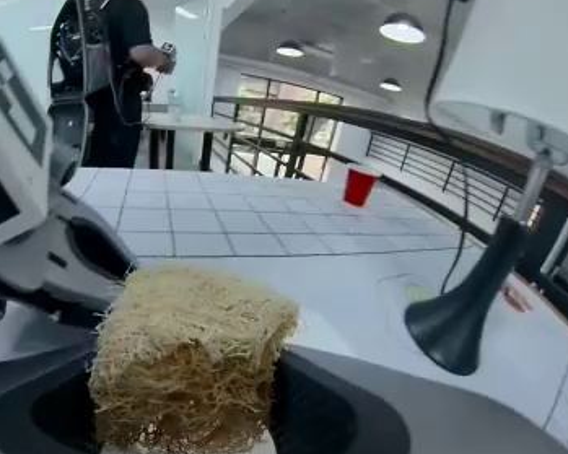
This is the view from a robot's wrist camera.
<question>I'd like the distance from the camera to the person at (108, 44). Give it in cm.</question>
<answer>68.0 cm</answer>
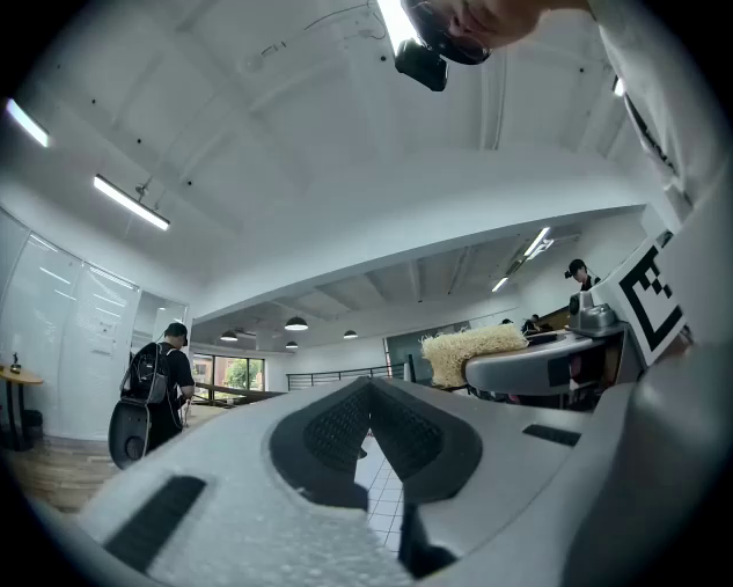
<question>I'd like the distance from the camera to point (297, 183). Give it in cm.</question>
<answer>223.7 cm</answer>
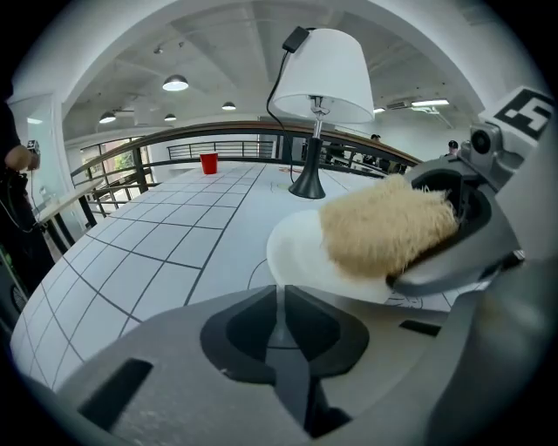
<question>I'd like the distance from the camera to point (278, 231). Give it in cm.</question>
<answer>16.6 cm</answer>
